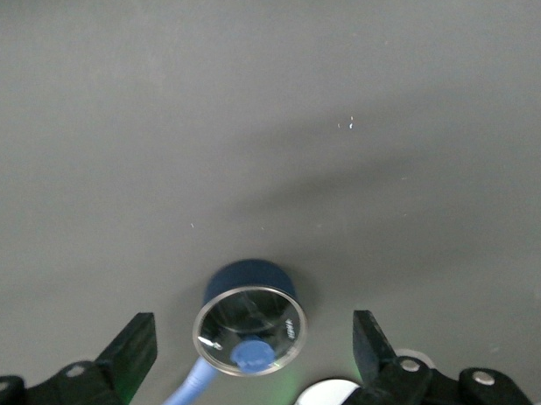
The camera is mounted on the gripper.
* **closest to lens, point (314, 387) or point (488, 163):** Point (488, 163)
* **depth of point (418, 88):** 0.49 metres
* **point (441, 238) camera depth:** 0.59 metres
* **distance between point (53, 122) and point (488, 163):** 0.65 metres
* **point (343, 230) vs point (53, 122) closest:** Point (53, 122)
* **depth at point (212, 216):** 0.53 metres
